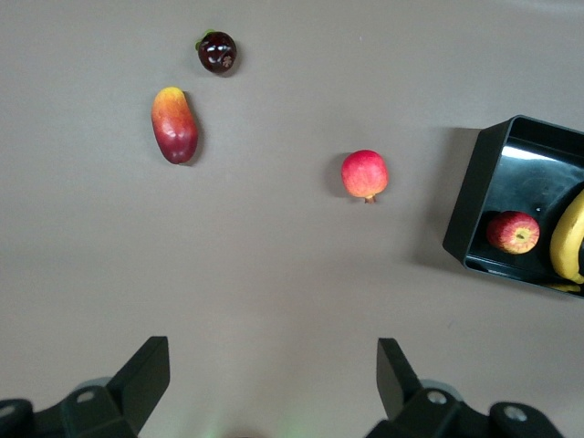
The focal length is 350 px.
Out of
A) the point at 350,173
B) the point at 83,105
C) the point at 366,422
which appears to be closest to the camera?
the point at 350,173

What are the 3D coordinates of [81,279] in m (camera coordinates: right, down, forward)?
(-0.397, 0.106, 0.653)

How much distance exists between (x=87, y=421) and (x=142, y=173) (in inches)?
23.07

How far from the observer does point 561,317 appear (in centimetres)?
67.7

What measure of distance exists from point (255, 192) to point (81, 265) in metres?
0.351

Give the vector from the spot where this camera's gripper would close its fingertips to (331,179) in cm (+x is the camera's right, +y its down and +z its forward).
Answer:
(7.5, -13.9, 46.0)

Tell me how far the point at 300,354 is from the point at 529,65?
0.658 metres

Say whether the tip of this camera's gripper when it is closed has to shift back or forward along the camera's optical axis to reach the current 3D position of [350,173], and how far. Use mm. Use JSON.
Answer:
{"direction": "forward", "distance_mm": 397}

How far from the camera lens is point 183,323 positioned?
671mm

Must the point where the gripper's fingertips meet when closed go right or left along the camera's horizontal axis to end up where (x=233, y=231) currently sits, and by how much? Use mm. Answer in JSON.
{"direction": "left", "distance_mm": 101}

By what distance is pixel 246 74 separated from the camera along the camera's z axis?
23.31 inches

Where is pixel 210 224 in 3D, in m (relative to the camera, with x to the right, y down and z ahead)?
(-0.152, 0.004, 0.637)

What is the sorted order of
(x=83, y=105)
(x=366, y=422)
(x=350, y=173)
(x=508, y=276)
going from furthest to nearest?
(x=366, y=422) > (x=508, y=276) > (x=83, y=105) > (x=350, y=173)

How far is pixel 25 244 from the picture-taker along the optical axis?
0.639 m

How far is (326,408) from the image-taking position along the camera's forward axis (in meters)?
0.705

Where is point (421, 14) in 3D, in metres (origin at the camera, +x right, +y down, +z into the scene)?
(0.208, -0.345, 0.579)

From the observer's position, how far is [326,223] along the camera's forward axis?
0.639 meters

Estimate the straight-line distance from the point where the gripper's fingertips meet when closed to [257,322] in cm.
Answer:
52.7

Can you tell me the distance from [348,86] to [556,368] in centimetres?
68.0

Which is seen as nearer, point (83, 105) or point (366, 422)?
point (83, 105)

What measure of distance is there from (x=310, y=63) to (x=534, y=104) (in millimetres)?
394

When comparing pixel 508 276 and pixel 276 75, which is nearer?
pixel 276 75

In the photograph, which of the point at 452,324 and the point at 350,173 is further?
the point at 452,324

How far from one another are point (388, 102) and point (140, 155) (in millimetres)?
439

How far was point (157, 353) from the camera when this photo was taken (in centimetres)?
13.8

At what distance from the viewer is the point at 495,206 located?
2.093 feet

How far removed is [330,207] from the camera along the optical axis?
0.634 meters
